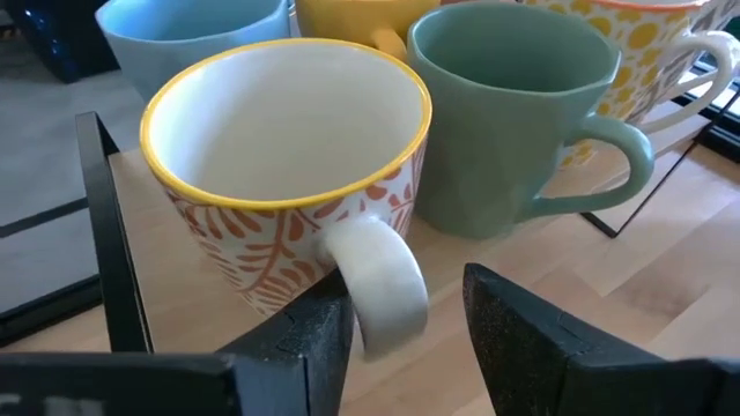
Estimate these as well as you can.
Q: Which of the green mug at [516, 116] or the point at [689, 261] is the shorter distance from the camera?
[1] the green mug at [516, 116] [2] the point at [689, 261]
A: [1]
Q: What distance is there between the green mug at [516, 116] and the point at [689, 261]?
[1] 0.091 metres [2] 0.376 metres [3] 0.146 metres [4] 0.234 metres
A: [2]
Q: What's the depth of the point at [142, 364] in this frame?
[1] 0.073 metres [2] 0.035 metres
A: [2]
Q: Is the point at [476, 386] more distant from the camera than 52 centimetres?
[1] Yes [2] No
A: [2]
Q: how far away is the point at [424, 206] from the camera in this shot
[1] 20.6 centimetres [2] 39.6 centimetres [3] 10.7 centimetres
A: [1]
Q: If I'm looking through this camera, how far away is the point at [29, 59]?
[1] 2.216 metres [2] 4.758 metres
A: [1]
